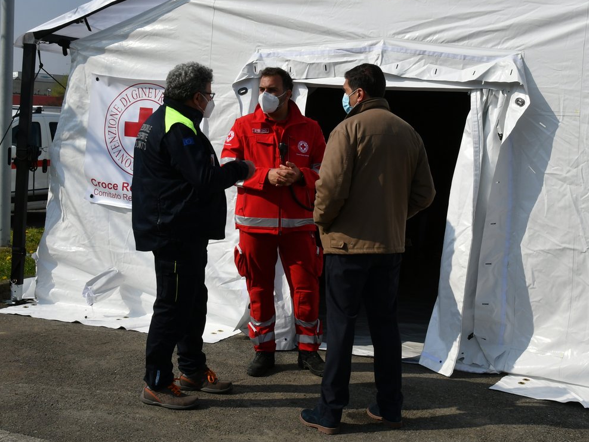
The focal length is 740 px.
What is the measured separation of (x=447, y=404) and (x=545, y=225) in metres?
1.47

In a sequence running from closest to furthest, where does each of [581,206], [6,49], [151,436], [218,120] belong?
1. [151,436]
2. [581,206]
3. [218,120]
4. [6,49]

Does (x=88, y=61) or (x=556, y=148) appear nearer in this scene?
(x=556, y=148)

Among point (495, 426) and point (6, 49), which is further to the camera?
point (6, 49)

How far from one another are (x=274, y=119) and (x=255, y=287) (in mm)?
1148

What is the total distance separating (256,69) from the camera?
5843 mm

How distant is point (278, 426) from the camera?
4.21 m

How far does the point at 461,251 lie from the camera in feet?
17.4

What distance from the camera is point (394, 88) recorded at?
5.51m

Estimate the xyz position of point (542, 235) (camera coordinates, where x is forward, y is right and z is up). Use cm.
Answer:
(517, 176, -10)

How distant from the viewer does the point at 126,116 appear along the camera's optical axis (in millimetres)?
6484

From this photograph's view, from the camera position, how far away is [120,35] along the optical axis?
644 cm

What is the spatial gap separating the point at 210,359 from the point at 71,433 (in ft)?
5.05

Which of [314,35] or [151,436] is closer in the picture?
[151,436]

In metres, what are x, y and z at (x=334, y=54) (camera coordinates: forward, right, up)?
(5.59, 0.30, 1.26)

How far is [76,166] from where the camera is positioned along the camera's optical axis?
6742mm

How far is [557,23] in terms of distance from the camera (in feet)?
16.5

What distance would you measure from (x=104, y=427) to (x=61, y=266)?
9.82 ft

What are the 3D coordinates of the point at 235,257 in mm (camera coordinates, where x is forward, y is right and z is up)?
(5241, -410, -255)

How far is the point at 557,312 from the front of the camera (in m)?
5.15

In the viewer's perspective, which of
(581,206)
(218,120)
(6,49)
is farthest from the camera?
(6,49)

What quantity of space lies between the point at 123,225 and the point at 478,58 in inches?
130

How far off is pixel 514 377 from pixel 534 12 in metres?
2.57
